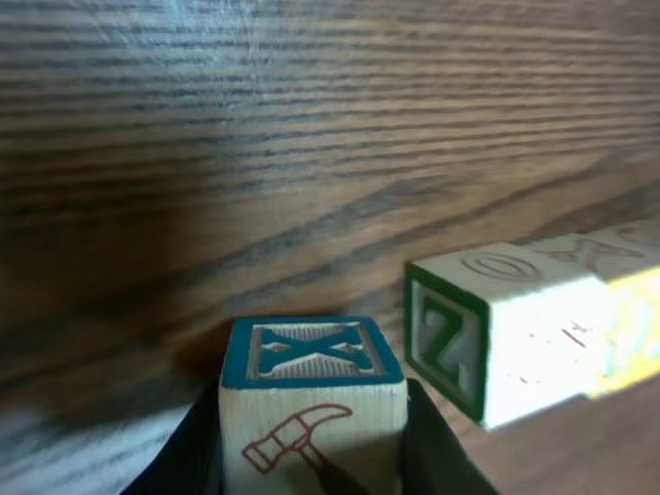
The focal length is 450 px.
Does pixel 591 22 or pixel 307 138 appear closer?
pixel 307 138

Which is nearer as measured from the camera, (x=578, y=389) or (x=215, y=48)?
(x=215, y=48)

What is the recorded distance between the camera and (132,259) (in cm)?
8.6

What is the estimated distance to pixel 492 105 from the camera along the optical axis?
11.3 cm

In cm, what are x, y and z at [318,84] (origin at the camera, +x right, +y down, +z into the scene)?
(-0.3, -3.4, 9.3)

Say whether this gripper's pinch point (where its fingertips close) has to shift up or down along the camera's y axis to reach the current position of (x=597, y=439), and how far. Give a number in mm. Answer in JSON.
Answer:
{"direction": "down", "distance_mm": 38}

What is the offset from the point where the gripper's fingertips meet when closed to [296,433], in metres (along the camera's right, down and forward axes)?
(0.000, -0.003, -0.020)

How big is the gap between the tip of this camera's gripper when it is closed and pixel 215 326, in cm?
2.5

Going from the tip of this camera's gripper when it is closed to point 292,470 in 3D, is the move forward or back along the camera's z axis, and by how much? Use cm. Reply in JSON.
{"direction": "back", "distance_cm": 1.9}

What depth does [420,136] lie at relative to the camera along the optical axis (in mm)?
106

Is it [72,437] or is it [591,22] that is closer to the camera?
[72,437]

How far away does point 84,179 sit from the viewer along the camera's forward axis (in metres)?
0.079

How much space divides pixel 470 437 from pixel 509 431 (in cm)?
1.6

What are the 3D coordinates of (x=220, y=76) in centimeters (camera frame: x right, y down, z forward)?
(-2.1, -3.3, 8.5)

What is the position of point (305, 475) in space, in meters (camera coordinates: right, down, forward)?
(-0.004, 0.039, 0.077)

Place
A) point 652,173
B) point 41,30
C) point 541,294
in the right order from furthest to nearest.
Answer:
point 652,173, point 541,294, point 41,30

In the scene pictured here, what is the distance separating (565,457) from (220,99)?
0.169 metres

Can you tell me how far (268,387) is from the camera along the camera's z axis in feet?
0.242

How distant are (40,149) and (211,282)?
4.0cm

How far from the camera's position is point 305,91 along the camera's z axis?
92 millimetres

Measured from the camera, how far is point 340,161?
0.099m

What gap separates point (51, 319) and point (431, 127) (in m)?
0.091

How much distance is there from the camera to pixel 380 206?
0.106 metres

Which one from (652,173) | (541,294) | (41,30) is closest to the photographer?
(41,30)

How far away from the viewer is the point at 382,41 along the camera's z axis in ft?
0.317

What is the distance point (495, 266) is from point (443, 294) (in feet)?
0.055
